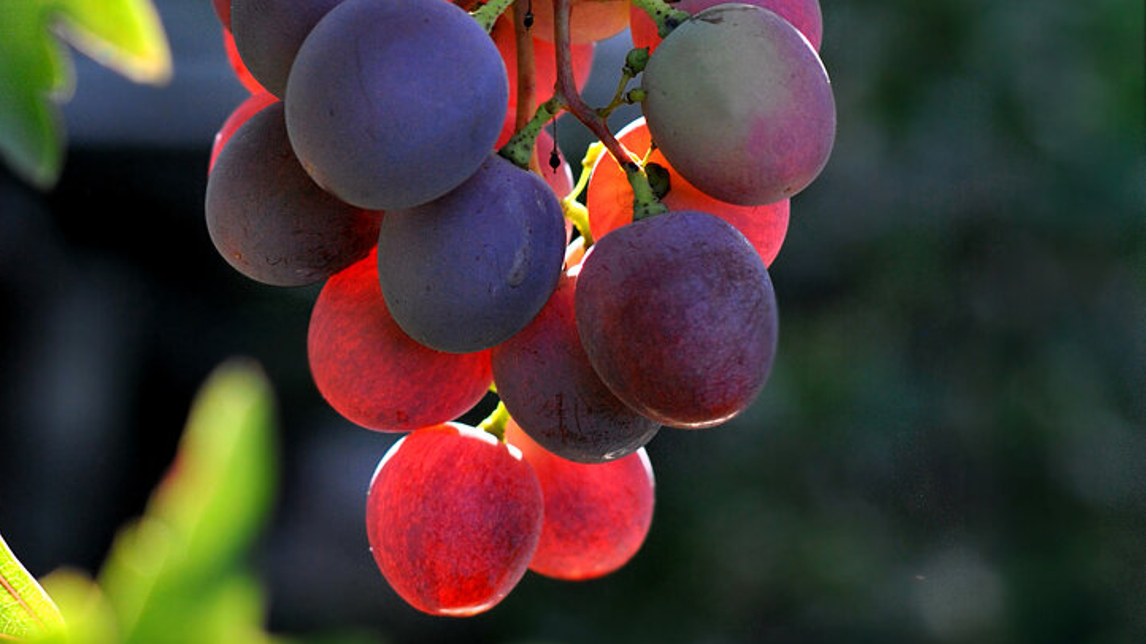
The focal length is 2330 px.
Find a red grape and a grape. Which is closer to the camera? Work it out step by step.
Red grape: pixel (453, 517), depth ≈ 22.6 cm
Grape: pixel (394, 99), depth ≈ 19.9 cm
Compare the depths: 19.9 < 22.6
Closer: grape
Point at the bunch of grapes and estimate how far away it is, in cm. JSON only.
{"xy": [492, 195], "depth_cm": 20.9}
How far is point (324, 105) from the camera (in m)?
0.202
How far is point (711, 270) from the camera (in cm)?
20.4
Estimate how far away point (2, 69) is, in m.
0.173
